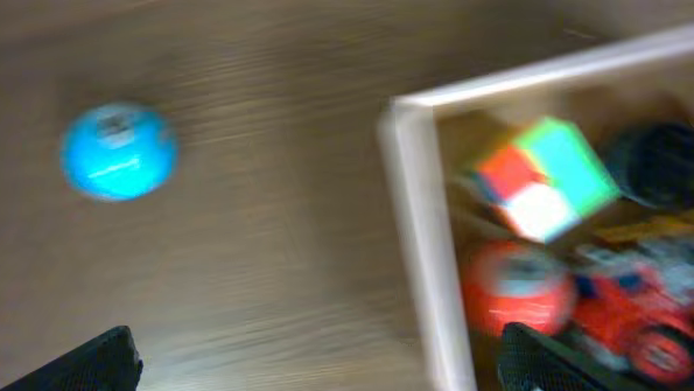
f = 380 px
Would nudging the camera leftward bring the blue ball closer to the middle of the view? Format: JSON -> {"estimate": "yes"}
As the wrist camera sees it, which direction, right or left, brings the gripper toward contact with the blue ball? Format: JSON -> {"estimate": "left"}
